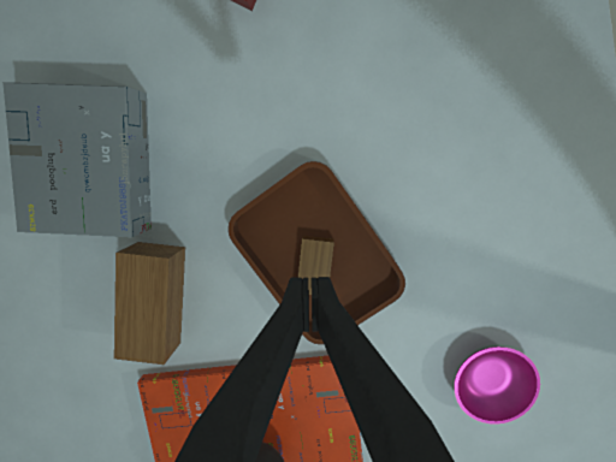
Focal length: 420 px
[request] Quick one: depth of the block seen at (315, 258)?
[reply] 39.6 cm
[request] Which is closer to where the photo was taken from, the bowl seen at (497, 385) or the box seen at (78, 159)?
[reply] The box
[request] Work out how far the book seen at (295, 422) is from the camera's viewpoint.
[reply] 43.5 cm
[request] The tray seen at (324, 218) is how far from the camera?
[reply] 40.6 cm
[request] How far is it from the bowl seen at (497, 385) over to the book seen at (295, 422)?
[reply] 21.3 cm
[request] Need depth of the spot at (149, 330) from the camera.
[reply] 38.9 cm
